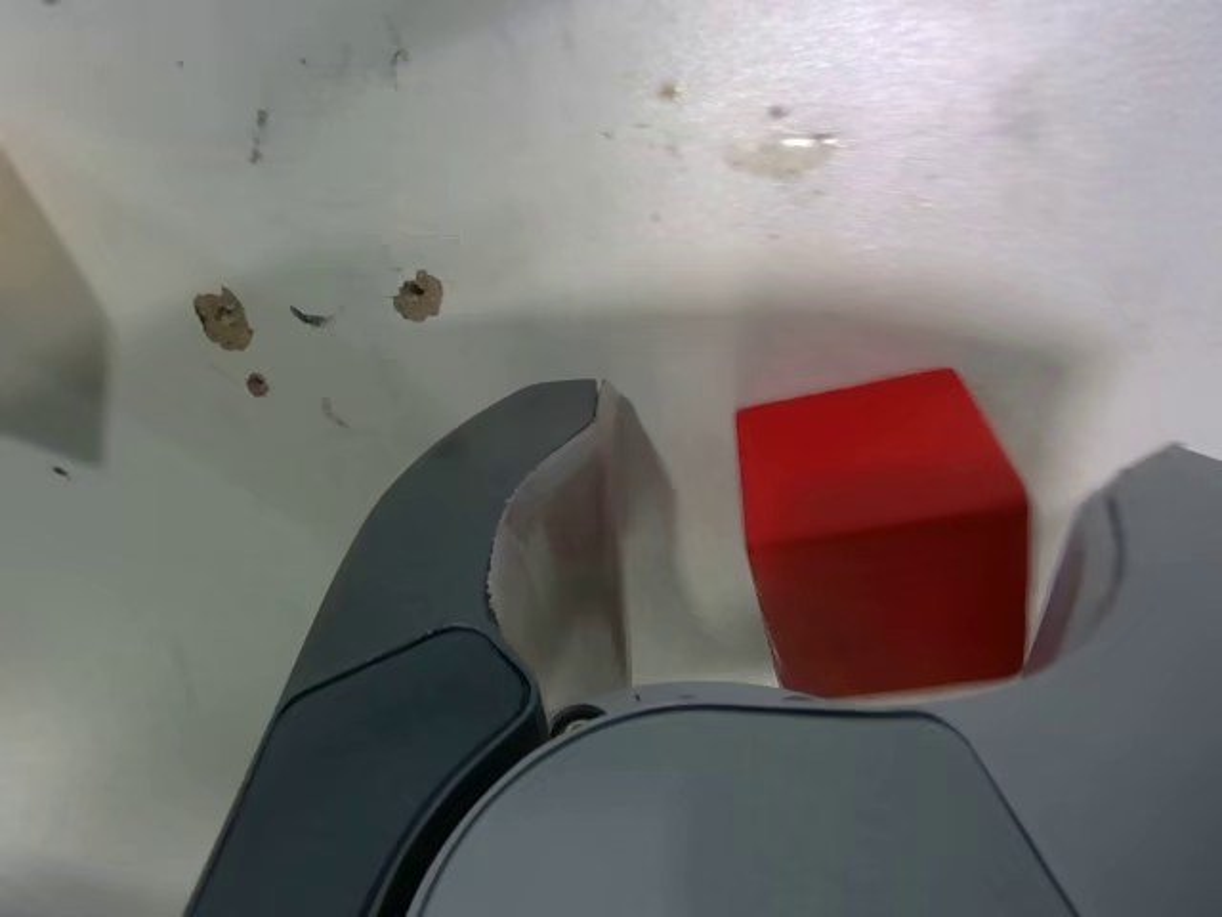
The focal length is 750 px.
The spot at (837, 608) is 0.038 m above the tabletop.
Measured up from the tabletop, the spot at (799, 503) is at 0.030 m.
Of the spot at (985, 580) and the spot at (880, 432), the spot at (880, 432) is lower.
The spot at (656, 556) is 0.000 m above the tabletop.
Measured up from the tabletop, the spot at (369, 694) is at 0.080 m.
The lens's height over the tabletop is 0.122 m.
